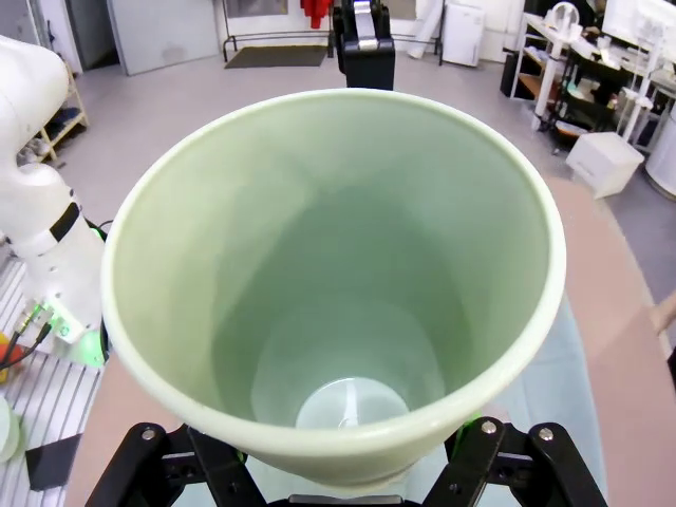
Q1. Does point [615, 373] or the tumbler seen at [338, 276] sit farther from the camera?
A1. point [615, 373]

Q2. How far from the camera would you say point [567, 113] is in cm? Number only.
A2. 216.2

Q3. how far away is point [526, 68] from the camera in this shot
In cm, please. Number only.
A3. 248.8

Q4. Estimate depth: point [299, 144]. In cm, please. Number only.
A4. 11.4

Q5. What's the camera's distance to point [97, 210] in cm? Number only.
A5. 180.6

